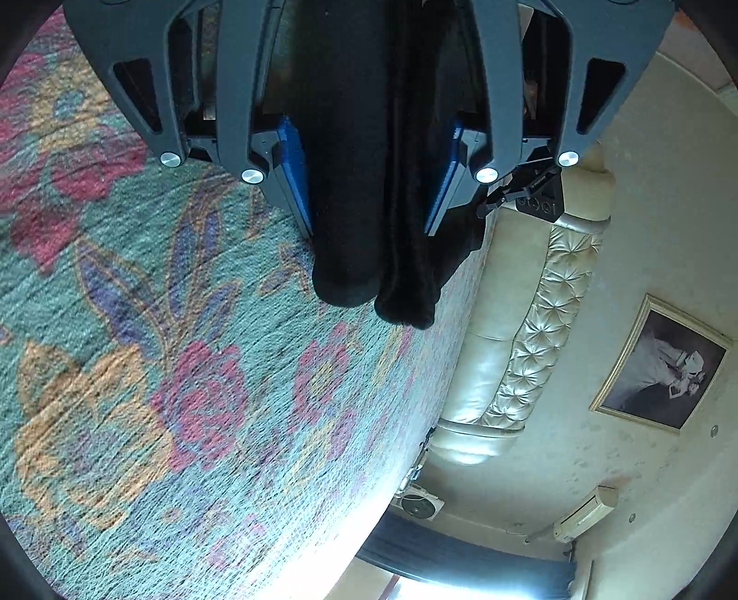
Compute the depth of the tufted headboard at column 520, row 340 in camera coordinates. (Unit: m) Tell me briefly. The tufted headboard at column 520, row 340 sits about 1.3 m away.
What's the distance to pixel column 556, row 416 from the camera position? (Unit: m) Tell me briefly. I'd estimate 1.5 m.
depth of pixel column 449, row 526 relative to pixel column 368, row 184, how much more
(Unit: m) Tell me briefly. Roughly 2.1 m.
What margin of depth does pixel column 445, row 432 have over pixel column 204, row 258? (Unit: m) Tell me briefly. Looks like 1.5 m.
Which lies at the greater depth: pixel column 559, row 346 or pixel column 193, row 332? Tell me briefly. Pixel column 559, row 346 is further away.
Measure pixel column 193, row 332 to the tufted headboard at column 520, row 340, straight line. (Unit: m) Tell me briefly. Approximately 1.5 m.
